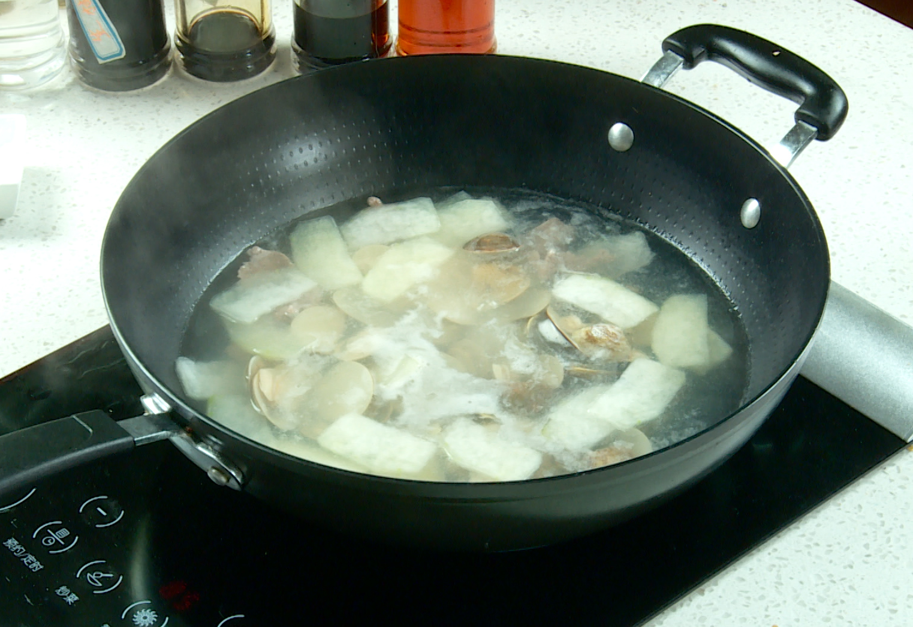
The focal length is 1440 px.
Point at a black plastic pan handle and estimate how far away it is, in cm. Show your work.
Pixel: (765, 71)
Endpoints: (681, 29), (846, 111)
Apparent size = sqrt((846 - 681)**2 + (111 - 29)**2) = 184 px
Real size ~ 8.8 cm
Depth = focal length * real size / apparent size = 1440 * 8.8 / 184 = 68.9 cm
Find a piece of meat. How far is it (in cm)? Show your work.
Pixel: (262, 261)
Endpoints: (237, 269), (286, 257)
Apparent size = sqrt((286 - 237)**2 + (269 - 257)**2) = 50 px
Real size ~ 2.4 cm
Depth = focal length * real size / apparent size = 1440 * 2.4 / 50 = 69.1 cm
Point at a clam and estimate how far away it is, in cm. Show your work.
Pixel: (309, 392)
Endpoints: (250, 394), (373, 389)
Apparent size = sqrt((373 - 250)**2 + (394 - 389)**2) = 123 px
Real size ~ 5.3 cm
Depth = focal length * real size / apparent size = 1440 * 5.3 / 123 = 62.0 cm
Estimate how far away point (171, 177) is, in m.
0.670
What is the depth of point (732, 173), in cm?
69.5
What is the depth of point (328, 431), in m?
0.605
